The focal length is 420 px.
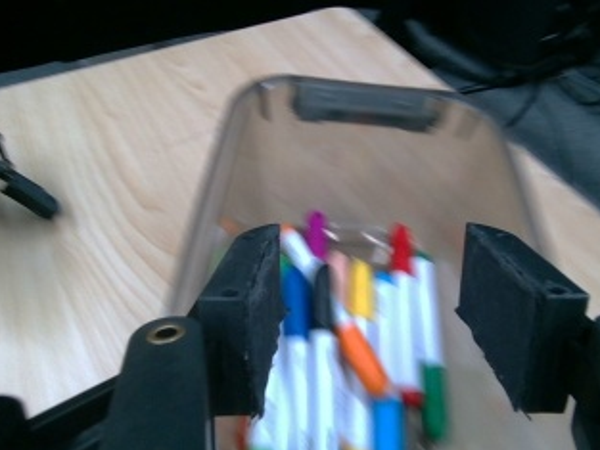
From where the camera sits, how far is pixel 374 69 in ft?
1.58

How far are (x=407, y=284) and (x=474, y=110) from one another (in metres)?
0.13

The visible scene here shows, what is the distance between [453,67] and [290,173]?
1462 millimetres

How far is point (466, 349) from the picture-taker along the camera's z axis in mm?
279

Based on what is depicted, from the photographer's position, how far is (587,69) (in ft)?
5.34

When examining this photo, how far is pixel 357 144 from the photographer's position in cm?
28.7

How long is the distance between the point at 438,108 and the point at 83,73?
0.38 metres

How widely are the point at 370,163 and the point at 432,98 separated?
0.212 ft

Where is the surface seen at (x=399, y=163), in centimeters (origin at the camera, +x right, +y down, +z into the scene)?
(7.2, -4.4, 29.3)

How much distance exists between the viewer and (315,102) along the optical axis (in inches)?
10.35

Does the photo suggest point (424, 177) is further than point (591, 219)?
No

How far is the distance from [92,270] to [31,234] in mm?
63

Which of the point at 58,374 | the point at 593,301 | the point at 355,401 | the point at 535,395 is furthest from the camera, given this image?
the point at 593,301

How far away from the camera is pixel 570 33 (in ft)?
4.79

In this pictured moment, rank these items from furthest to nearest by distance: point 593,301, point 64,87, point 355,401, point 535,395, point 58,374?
point 64,87, point 593,301, point 58,374, point 355,401, point 535,395

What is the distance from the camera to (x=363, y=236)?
34.2 centimetres

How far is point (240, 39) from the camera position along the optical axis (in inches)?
19.86

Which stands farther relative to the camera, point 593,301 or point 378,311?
point 593,301

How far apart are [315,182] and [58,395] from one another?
216 millimetres

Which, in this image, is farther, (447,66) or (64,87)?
(447,66)

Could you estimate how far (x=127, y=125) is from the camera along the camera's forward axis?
41.3 cm

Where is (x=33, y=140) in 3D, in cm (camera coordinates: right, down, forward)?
(-24.0, -7.6, 39.8)

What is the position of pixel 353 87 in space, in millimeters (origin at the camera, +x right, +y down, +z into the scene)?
(34, -86, 257)
